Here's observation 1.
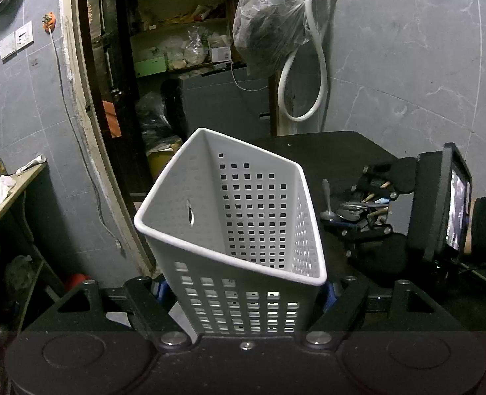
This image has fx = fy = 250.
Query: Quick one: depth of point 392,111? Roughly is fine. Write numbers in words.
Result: Four hundred ninety-three millimetres
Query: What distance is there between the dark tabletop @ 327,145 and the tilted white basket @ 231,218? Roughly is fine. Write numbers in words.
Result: Four hundred fifty millimetres
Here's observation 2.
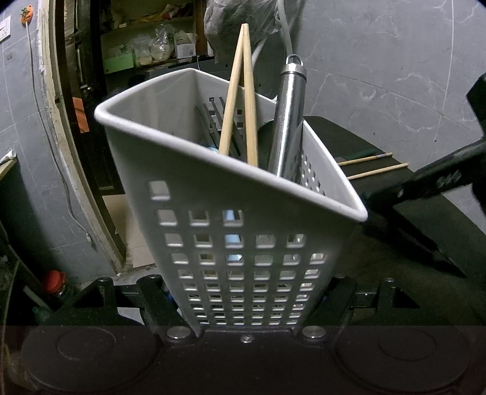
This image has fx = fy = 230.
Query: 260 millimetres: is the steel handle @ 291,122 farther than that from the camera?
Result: Nope
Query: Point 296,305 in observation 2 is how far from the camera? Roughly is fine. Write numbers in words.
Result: Ninety-five millimetres
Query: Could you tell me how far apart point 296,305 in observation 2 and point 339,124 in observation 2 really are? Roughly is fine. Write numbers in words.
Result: Six hundred fifteen millimetres
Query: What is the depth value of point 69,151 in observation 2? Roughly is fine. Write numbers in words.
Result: Six hundred sixty-two millimetres
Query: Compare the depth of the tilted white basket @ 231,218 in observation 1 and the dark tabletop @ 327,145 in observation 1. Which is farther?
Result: The dark tabletop
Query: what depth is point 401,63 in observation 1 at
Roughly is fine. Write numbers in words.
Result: Four hundred twelve millimetres
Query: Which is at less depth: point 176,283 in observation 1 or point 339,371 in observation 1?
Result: Point 339,371 in observation 1
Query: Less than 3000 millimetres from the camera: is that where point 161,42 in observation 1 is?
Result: Yep
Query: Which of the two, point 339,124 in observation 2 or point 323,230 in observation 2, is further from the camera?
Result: Point 339,124 in observation 2
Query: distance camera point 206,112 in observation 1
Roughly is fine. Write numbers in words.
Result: One thousand one hundred seventy millimetres
